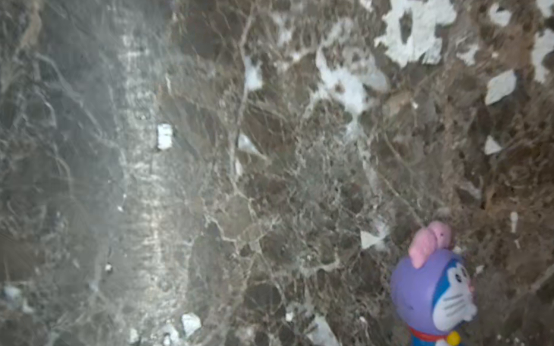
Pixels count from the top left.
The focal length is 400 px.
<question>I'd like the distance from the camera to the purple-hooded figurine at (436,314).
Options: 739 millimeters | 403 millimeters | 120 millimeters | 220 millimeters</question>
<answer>120 millimeters</answer>
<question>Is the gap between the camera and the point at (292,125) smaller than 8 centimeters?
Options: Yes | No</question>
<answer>No</answer>
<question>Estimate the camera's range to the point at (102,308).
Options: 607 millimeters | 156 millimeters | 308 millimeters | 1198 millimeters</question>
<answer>156 millimeters</answer>
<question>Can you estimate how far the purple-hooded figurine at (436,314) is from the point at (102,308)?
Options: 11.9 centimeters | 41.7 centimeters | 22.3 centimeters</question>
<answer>11.9 centimeters</answer>
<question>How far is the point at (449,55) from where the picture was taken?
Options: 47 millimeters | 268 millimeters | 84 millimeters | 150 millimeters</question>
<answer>150 millimeters</answer>
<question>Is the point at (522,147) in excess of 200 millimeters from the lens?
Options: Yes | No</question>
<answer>No</answer>
